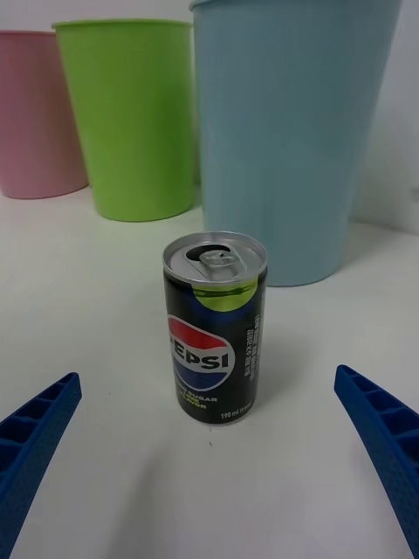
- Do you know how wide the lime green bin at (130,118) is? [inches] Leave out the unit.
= 5.7
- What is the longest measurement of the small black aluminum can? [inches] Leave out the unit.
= 4.4
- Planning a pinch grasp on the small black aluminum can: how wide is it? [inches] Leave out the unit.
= 1.9
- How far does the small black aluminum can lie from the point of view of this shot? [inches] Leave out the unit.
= 6.4
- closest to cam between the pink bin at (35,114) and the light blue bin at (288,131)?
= light blue bin
